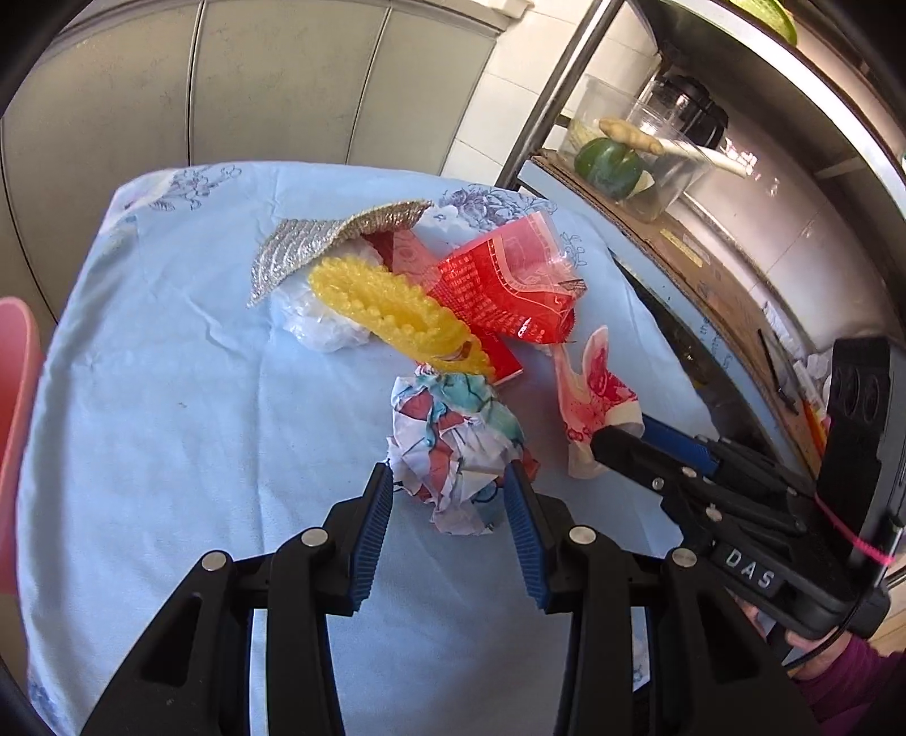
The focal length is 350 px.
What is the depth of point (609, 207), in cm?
39.3
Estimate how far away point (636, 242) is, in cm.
38.2
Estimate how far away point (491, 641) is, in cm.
12.3
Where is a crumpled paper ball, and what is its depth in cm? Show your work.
Location: (453, 446)
Edge pixels: (393, 386), (496, 488)
Size in pixels = sqrt((496 - 393)^2 + (488 - 386)^2) = 145 px
True size: about 5.5 cm
Distance = focal length * true size / size in pixels = 350 * 5.5 / 145 = 13.3 cm
